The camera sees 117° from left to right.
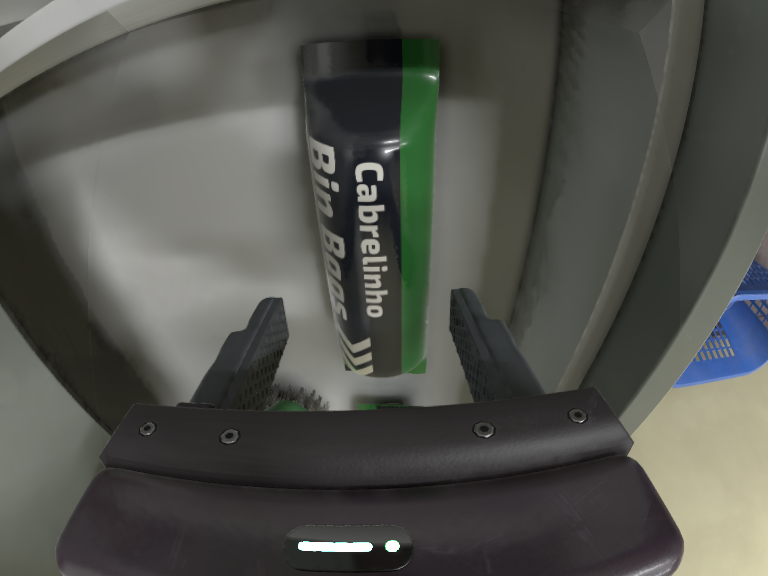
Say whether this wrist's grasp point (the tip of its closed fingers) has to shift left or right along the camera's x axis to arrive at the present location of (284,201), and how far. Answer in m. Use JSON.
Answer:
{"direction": "left", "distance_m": 0.045}

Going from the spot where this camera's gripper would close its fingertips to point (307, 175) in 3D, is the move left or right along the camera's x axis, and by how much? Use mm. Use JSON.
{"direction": "left", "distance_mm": 31}

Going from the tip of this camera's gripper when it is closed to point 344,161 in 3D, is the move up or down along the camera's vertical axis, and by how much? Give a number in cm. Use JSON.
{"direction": "up", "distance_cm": 5.3}

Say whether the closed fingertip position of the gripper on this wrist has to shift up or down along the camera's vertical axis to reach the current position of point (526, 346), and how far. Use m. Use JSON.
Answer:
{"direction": "down", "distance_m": 0.023}

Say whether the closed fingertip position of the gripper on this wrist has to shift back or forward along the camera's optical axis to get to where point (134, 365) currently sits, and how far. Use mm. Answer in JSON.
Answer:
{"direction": "forward", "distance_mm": 135}

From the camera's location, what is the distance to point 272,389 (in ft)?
0.98

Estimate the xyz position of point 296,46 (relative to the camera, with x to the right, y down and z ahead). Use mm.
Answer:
(-38, -105, 137)

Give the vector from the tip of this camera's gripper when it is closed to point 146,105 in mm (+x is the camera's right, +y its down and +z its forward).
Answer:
(-115, -104, -12)

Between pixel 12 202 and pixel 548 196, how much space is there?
36.5cm

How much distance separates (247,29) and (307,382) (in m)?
0.25

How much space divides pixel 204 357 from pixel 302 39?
24.4 cm

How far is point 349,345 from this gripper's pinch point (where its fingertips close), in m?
0.03

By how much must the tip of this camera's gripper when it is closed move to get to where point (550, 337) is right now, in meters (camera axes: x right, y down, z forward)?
(0.087, 0.013, 0.005)

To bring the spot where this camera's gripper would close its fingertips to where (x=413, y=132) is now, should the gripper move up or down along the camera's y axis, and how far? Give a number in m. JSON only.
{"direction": "up", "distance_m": 0.063}

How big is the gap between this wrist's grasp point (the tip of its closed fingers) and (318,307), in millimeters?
81

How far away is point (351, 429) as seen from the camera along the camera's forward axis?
7.0 cm

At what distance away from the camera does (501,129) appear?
0.522 feet

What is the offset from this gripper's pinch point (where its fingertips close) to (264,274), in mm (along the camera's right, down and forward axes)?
(-65, -19, 58)

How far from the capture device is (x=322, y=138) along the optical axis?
0.12 m

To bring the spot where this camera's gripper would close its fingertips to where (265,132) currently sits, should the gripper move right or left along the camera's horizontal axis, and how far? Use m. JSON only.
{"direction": "left", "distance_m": 0.049}
